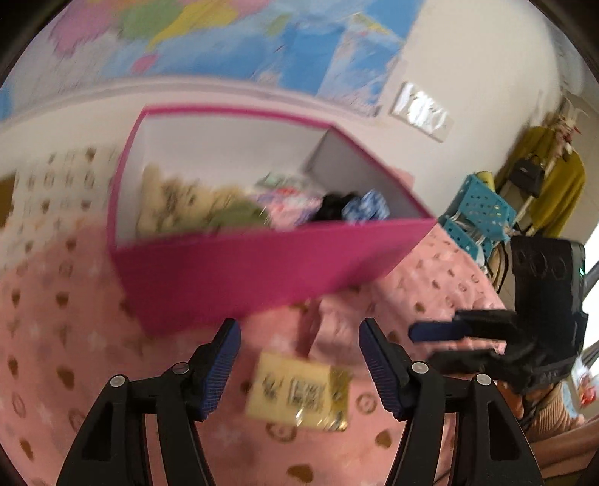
How far does the camera sit from the yellow tissue pack at (299,397), in centimeters? Close to 13 cm.
What distance separates the yellow tissue pack at (299,397) from the spot at pixel (255,439), in centimeters? I'd say 5 cm.
how far away is the spot at pixel (255,439) from the camera in this shot
In centimeters, please. 12 cm from the camera.
Who's farther from the camera here, the spot at pixel (420,160) or the spot at pixel (188,343)? The spot at pixel (420,160) is further.
What distance separates the spot at pixel (188,343) from the spot at pixel (206,139), in centimeters? ~26 cm
What distance is the spot at pixel (458,110) from the camera at, in centimeters? Its depth is about 46 cm.
Which has the larger distance to the camera, the spot at pixel (206,139) or the spot at pixel (307,129)? The spot at pixel (307,129) is further away.
how far between the spot at pixel (458,110) and the spot at pixel (420,160)
In centimeters, please. They're about 21 cm apart.
